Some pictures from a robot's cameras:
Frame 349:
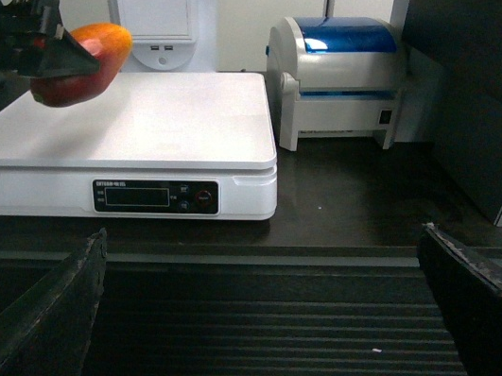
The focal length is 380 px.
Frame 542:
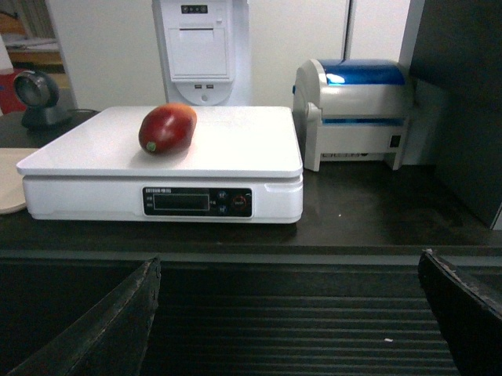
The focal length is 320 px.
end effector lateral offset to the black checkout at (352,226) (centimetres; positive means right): +11.6
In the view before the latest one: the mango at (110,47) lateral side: left
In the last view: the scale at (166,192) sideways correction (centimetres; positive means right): -12.1
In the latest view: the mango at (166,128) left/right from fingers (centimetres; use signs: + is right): -11.8
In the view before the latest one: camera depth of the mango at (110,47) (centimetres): 35.4
